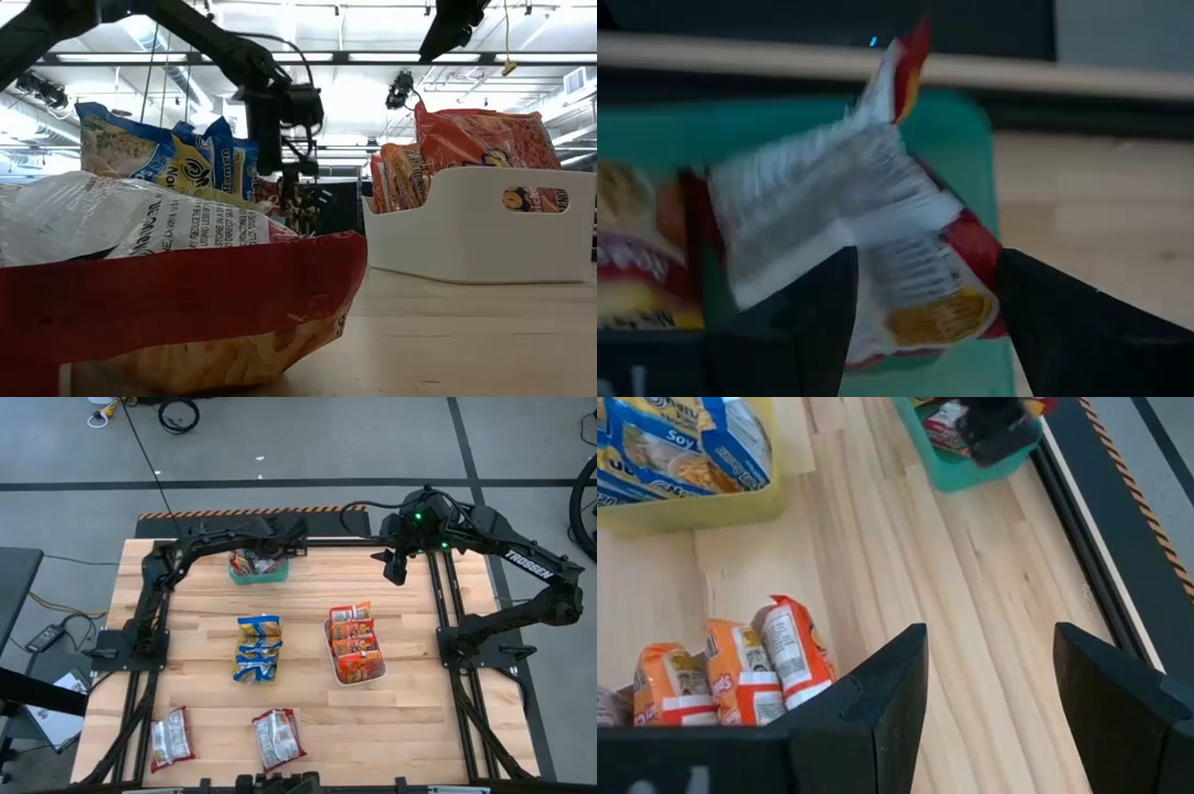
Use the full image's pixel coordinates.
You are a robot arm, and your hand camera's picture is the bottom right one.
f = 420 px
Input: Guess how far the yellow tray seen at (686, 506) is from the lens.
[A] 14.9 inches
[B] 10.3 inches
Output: A
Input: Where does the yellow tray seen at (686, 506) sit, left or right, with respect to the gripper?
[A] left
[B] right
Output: A
